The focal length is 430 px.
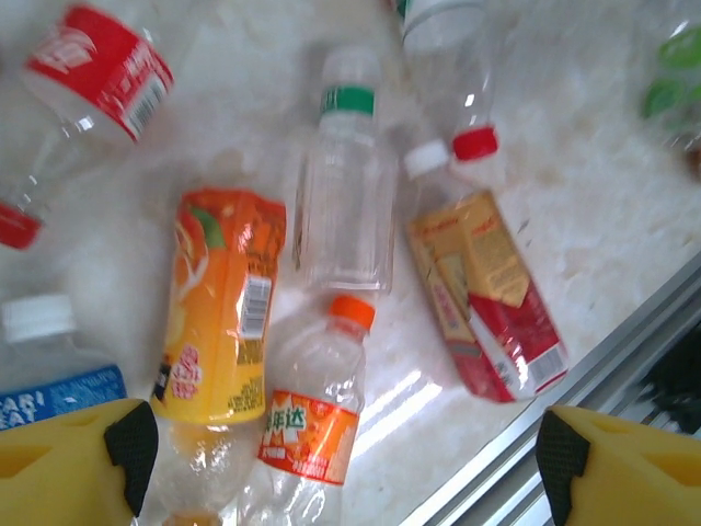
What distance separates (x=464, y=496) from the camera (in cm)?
32.5

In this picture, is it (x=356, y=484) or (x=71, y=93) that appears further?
(x=356, y=484)

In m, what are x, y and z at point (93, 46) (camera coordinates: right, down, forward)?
(-0.125, -0.110, 0.214)

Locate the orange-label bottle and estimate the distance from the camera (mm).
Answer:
(312, 422), 240 mm

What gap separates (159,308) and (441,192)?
0.200 metres

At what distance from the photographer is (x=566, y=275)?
37.7cm

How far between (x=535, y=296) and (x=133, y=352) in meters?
0.260

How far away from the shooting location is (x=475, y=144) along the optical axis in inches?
12.11

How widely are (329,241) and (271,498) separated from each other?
0.476 feet

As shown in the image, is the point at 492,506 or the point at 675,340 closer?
the point at 492,506

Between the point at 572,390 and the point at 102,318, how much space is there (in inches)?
14.45

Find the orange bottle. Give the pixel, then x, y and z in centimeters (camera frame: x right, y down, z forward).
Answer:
(219, 306), at (-6.4, 2.1, 22.5)

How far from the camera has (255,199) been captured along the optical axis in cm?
23.4

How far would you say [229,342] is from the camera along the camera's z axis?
225mm

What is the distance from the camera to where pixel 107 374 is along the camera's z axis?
0.718 ft

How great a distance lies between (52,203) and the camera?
250 mm

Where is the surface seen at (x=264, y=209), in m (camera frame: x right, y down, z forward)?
(-0.043, -0.031, 0.238)

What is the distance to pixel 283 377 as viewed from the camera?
0.861 ft
